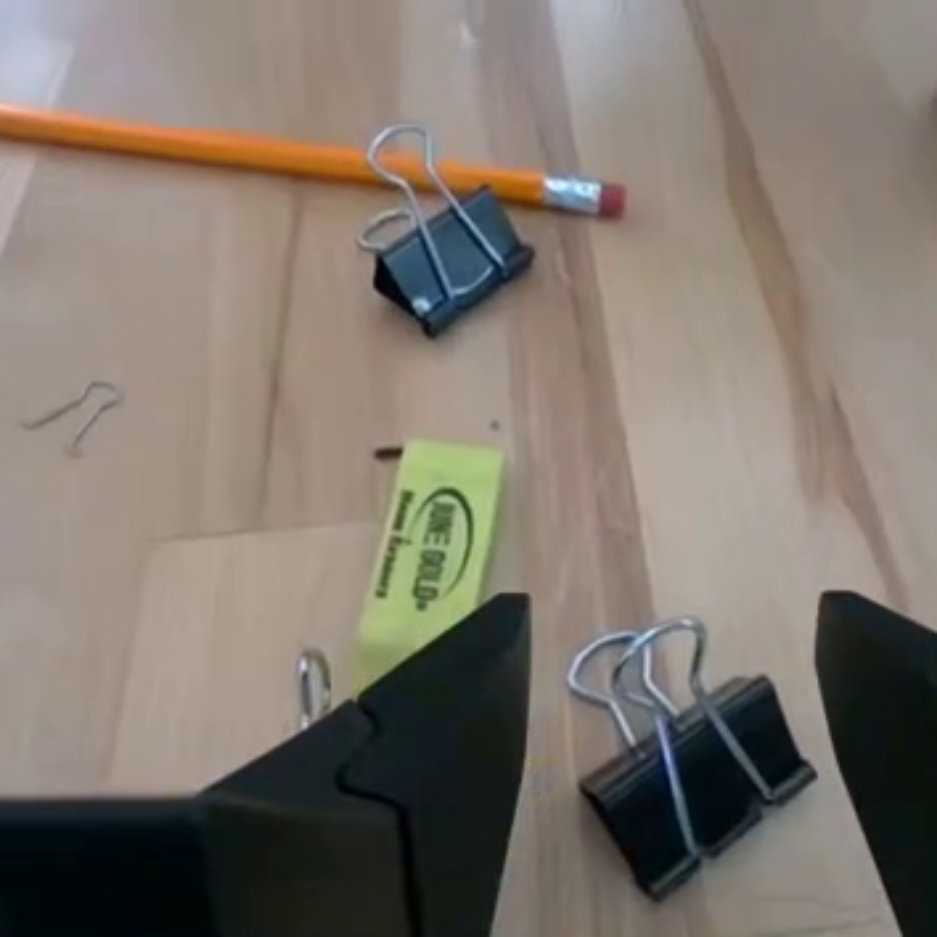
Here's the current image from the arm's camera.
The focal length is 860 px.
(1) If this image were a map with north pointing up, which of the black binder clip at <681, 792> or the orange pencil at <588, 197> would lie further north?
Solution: The orange pencil
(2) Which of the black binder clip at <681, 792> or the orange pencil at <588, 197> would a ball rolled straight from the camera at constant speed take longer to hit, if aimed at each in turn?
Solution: The orange pencil
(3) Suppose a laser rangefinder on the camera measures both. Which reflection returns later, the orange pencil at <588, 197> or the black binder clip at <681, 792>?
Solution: The orange pencil
